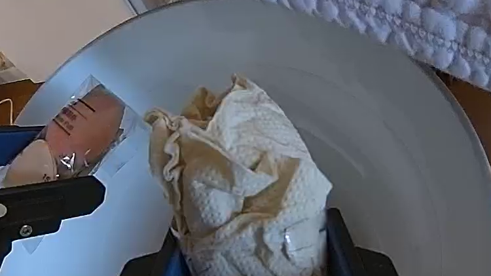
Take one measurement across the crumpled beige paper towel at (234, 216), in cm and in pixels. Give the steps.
Real span: about 3.9 cm
Opposite edges: (174, 228), (327, 200)
Span in the image = sqrt((327 - 174)^2 + (228 - 200)^2) = 156 px
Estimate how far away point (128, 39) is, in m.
0.237
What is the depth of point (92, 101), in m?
0.173
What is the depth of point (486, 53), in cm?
10.1
